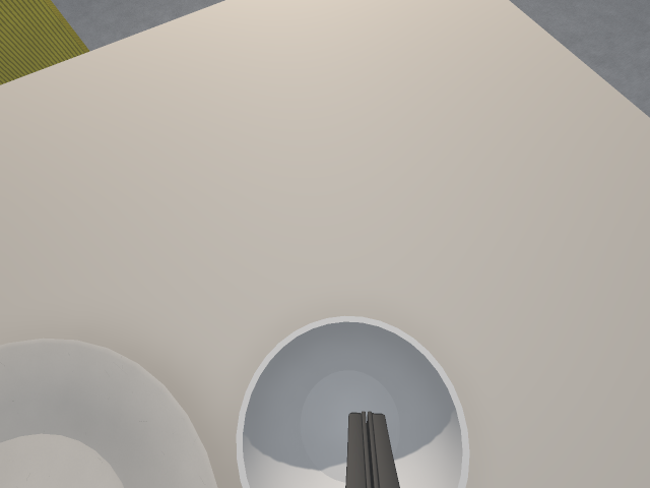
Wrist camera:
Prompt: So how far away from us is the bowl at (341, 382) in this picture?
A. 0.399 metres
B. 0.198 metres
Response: B. 0.198 metres

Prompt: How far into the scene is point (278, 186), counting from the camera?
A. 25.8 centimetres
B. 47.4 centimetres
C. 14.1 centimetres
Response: A. 25.8 centimetres

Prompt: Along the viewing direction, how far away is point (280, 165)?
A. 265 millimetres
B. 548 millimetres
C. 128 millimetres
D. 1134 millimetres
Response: A. 265 millimetres

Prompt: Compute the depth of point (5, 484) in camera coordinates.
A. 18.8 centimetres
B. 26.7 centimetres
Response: A. 18.8 centimetres

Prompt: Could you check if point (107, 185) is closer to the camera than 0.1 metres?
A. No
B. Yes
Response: A. No

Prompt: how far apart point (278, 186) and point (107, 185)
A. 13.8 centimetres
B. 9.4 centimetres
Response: A. 13.8 centimetres

